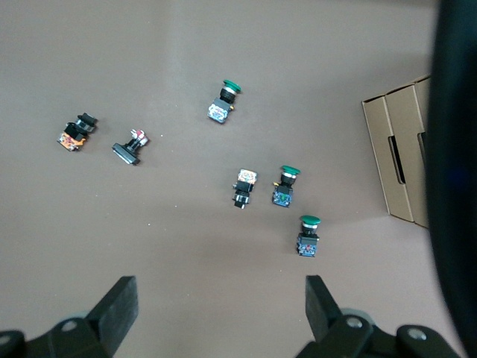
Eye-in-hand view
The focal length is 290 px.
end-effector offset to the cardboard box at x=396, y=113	right: 10.8 in; up: 5.2 in; forward: 13.0 in
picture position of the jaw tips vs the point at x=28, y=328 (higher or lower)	higher
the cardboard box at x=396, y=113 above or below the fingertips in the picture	above
